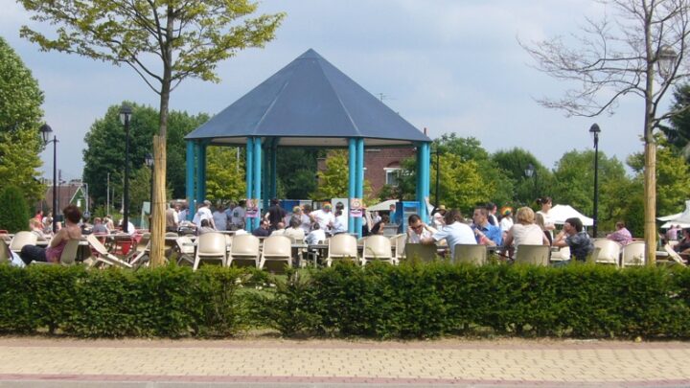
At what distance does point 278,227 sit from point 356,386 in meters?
12.6

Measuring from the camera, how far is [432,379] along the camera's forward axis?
29.3ft

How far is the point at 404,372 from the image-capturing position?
9297 mm

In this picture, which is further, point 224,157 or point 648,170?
point 224,157

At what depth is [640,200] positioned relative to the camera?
39344mm

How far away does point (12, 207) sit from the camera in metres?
34.7

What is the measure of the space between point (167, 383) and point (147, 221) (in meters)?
35.9

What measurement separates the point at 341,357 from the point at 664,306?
4.26 m

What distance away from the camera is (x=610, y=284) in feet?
37.6

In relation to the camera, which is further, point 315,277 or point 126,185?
point 126,185

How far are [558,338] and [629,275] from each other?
117cm

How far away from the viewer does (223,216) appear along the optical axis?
2859 cm

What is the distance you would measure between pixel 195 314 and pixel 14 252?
7.11 metres

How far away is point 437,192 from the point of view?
50.6 m

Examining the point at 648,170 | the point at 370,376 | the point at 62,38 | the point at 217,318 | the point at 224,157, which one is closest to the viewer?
the point at 370,376

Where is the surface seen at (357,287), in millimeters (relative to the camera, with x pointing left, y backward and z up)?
(-157, -11250, -1137)

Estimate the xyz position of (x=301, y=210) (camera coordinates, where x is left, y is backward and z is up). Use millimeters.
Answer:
(1225, -26109, -458)

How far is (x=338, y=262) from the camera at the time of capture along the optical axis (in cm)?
1145

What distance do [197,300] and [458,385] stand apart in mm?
3818

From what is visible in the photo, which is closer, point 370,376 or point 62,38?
point 370,376

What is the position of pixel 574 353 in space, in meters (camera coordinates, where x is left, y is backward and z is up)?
(-2.62, -10.62, -1.82)

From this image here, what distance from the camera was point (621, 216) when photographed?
40781mm

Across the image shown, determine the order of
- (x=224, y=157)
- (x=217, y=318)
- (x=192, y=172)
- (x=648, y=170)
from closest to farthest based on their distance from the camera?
1. (x=217, y=318)
2. (x=648, y=170)
3. (x=192, y=172)
4. (x=224, y=157)
